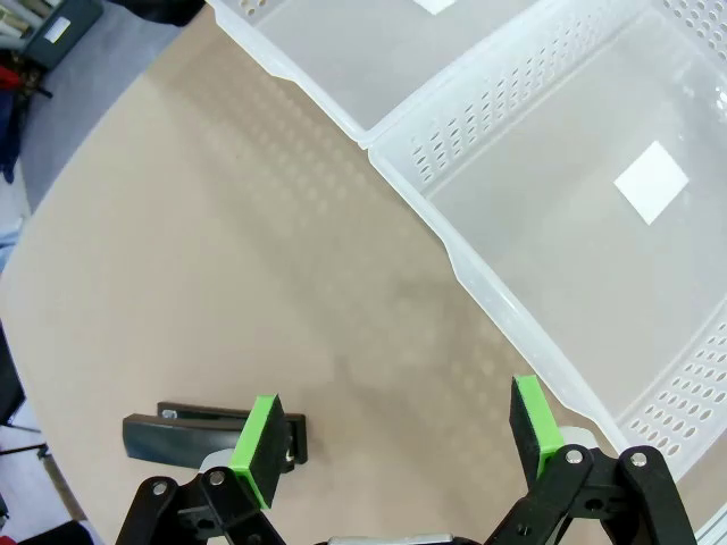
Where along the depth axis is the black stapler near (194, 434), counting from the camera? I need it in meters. 0.221 meters
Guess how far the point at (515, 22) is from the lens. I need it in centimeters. 17.1 centimeters
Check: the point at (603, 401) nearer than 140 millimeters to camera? no
